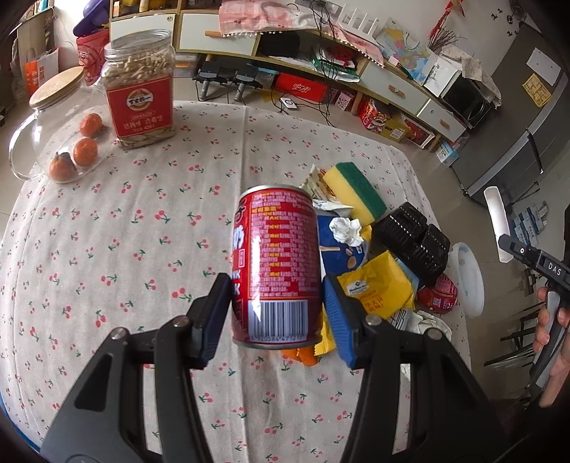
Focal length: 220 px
To grasp the red can, the gripper must open about 5 centimeters.
From the snack jar at (141, 88) to the cherry-print tablecloth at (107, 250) it is 18 centimeters.
